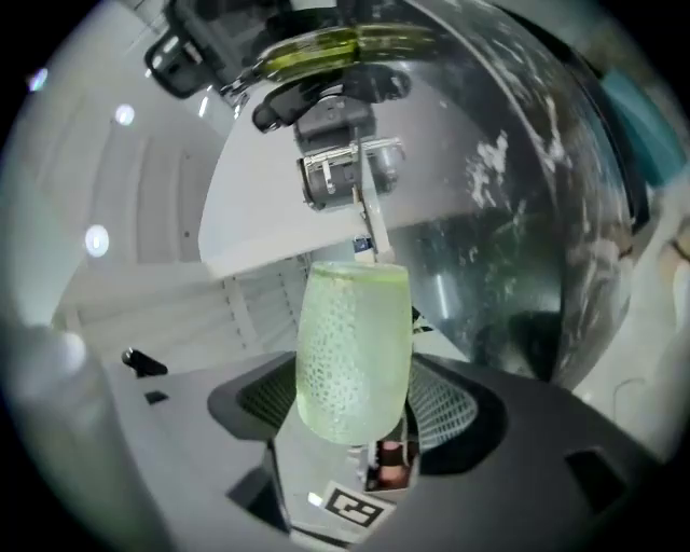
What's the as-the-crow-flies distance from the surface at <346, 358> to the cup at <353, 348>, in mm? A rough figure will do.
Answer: 6 millimetres.
